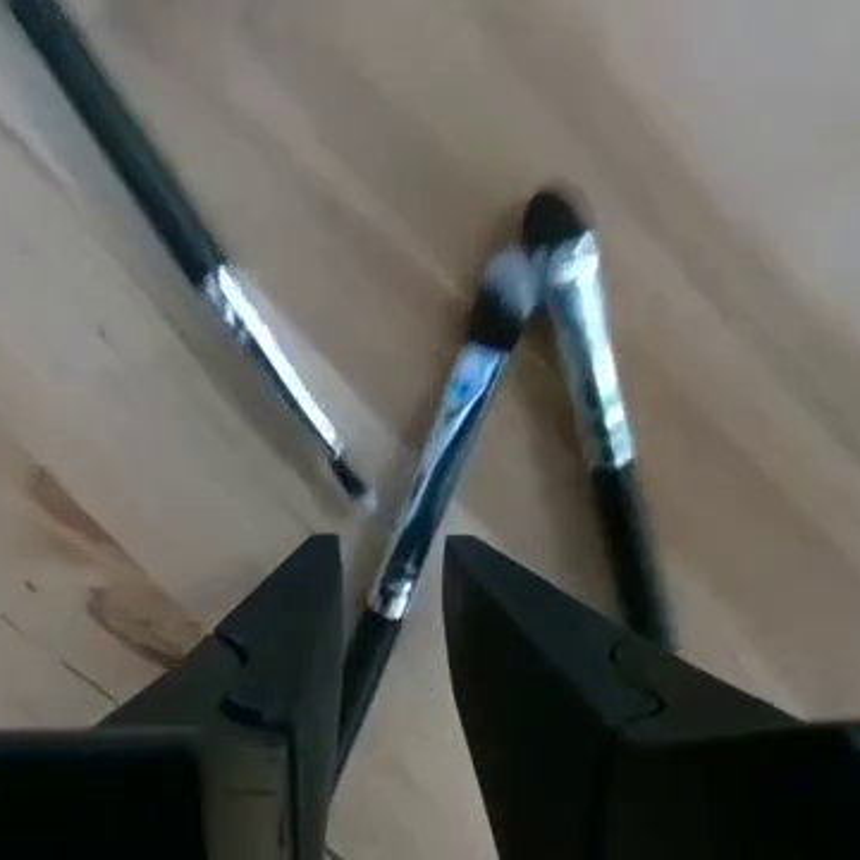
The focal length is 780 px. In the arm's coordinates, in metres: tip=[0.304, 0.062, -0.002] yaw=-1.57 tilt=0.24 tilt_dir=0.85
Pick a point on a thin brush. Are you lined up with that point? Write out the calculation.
Thin brush: at (502, 309)
Spot straight below the gripper: (407, 545)
Error right in the image ≈ 0.012 m
Error up in the image ≈ 0.035 m
Image right, in the arm's axes = (cos(yaw), sin(yaw)) = (cos(-1.57), sin(-1.57)) = (0.001, -1.000)
Image up, in the arm's axes = (-sin(yaw), cos(yaw)) = (1.000, 0.001)
Move = error right × image right + error up × image up = 0.012 × (0.001, -1.000) + 0.035 × (1.000, 0.001) = (0.035, -0.012) m
Goal = tip + move = (0.304, 0.062) + (0.035, -0.012) = (0.339, 0.050) m
Length of the move = √(0.035² + (-0.012)²) = 0.037 m
Lined up (within 0.02 m)? 0.037 ≥ 0.02, so no
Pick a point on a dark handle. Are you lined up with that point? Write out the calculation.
Dark handle: at (58, 39)
Spot straight below the gripper: (407, 545)
Error right in the image ≈ -0.049 m
Error up in the image ≈ 0.071 m
Image right, in the arm's axes = (cos(yaw), sin(yaw)) = (cos(-1.57), sin(-1.57)) = (0.001, -1.000)
Image up, in the arm's axes = (-sin(yaw), cos(yaw)) = (1.000, 0.001)
Move = error right × image right + error up × image up = -0.049 × (0.001, -1.000) + 0.071 × (1.000, 0.001) = (0.071, 0.049) m
Goal = tip + move = (0.304, 0.062) + (0.071, 0.049) = (0.375, 0.111) m
Length of the move = √(0.071² + 0.049²) = 0.086 m
Lined up (within 0.02 m)? 0.086 ≥ 0.02, so no
